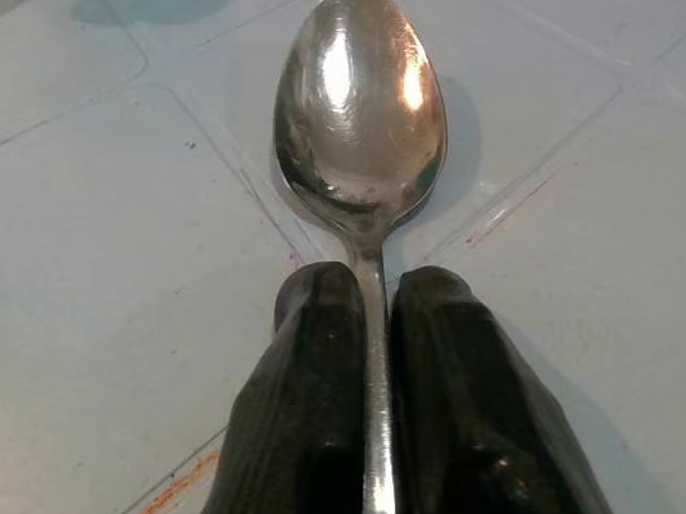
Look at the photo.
> Along the viewing direction, how far away is the spoon @ (360,103)? Answer in m. Format: JSON
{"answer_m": 0.123}
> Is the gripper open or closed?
Nearly closed
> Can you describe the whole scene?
A shiny silver spoon lies on a pale surface marked with thin lines and a few orange-red streaks. Two dark gripper fingers reach in from the bottom, one on each side of the spoon's handle. Bright reflections show in the bowl of the spoon.
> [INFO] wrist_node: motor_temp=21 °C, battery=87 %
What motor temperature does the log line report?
The log line reports a motor temperature of 21 °C.
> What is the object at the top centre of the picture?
It is a shiny metal spoon.
